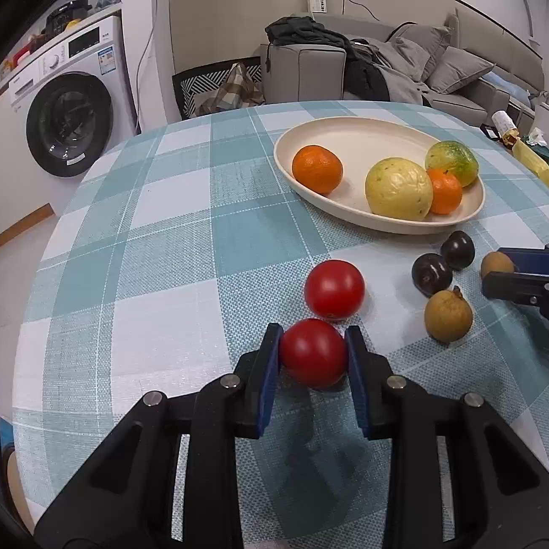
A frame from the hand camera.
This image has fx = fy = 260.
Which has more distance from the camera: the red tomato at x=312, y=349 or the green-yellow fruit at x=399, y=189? The green-yellow fruit
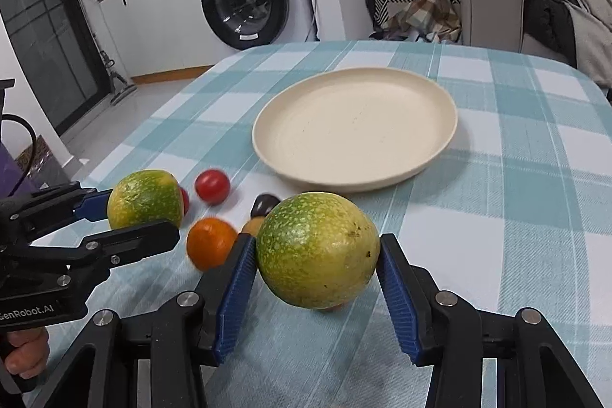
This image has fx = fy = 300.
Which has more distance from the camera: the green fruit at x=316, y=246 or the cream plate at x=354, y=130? The cream plate
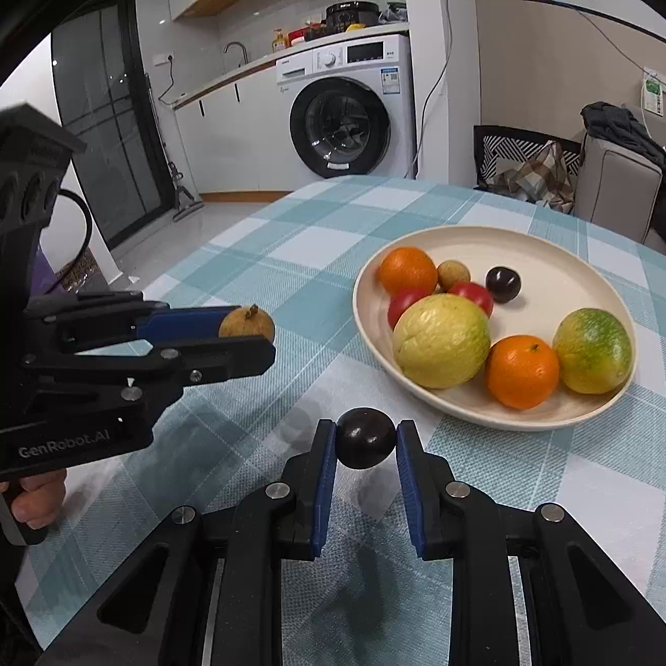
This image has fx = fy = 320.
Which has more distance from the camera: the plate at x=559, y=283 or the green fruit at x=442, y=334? The plate
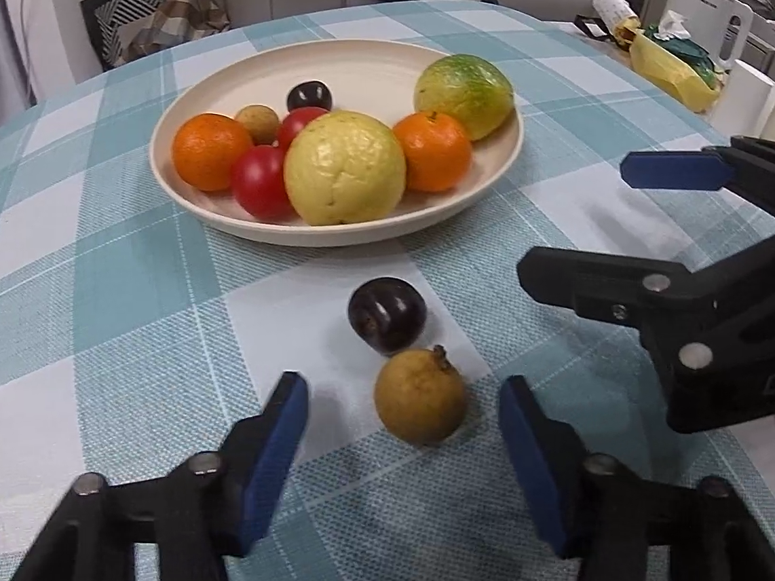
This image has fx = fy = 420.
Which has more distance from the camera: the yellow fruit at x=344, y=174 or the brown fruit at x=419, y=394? The yellow fruit
